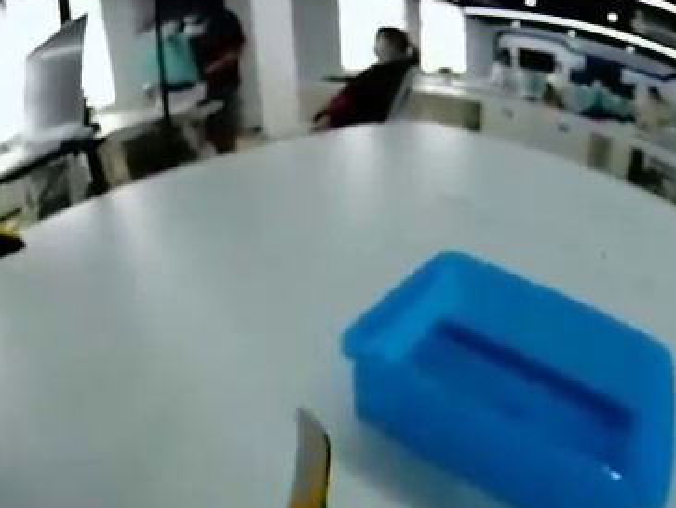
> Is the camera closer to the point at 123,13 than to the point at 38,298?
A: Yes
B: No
B
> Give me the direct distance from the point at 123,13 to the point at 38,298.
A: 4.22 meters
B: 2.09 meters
A
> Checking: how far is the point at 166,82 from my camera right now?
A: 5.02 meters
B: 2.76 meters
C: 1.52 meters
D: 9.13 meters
C
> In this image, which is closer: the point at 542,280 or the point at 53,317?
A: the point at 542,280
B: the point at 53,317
B
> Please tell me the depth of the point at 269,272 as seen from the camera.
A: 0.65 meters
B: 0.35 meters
B
